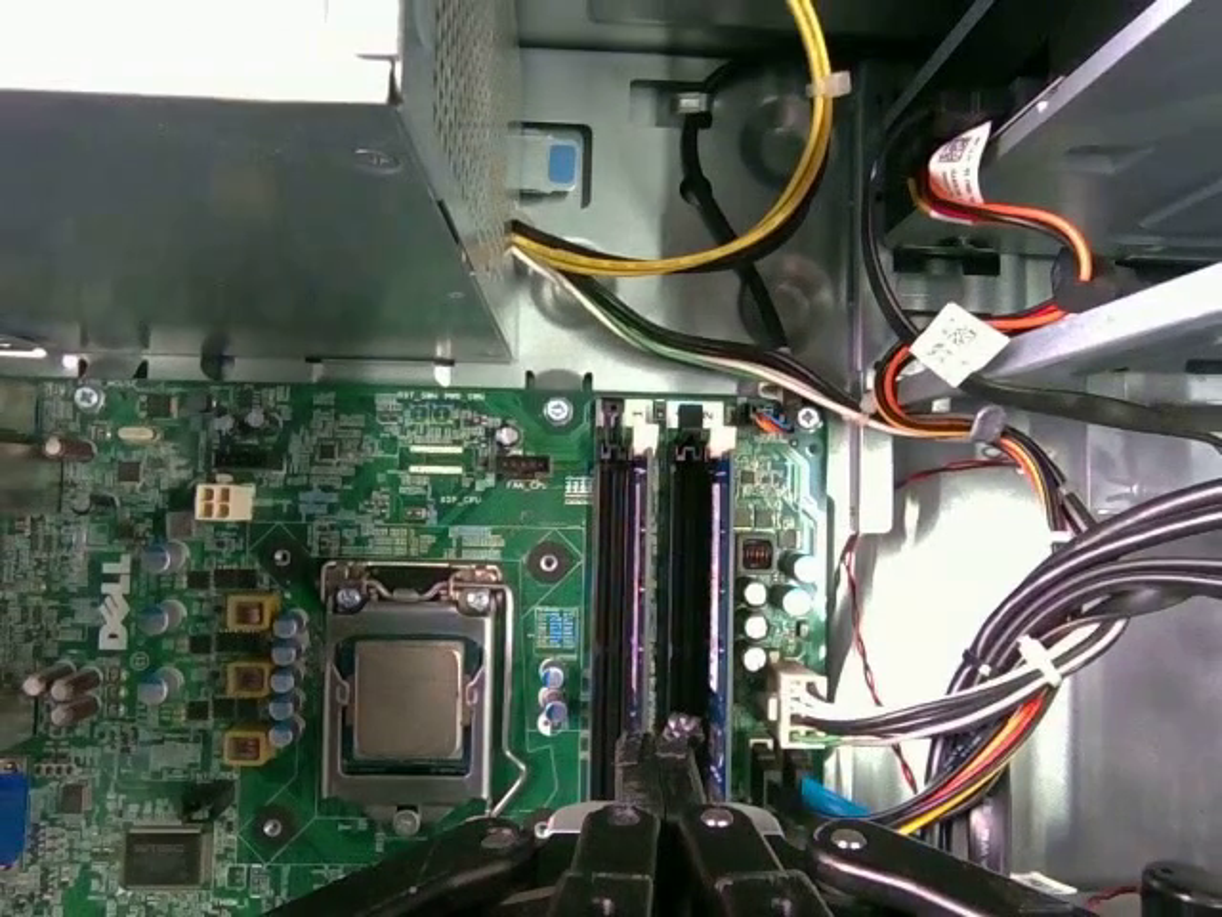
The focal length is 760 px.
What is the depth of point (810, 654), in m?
0.21
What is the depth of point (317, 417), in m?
0.21
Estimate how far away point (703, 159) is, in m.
0.23
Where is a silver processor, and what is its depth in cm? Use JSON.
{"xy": [405, 696], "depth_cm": 20.6}
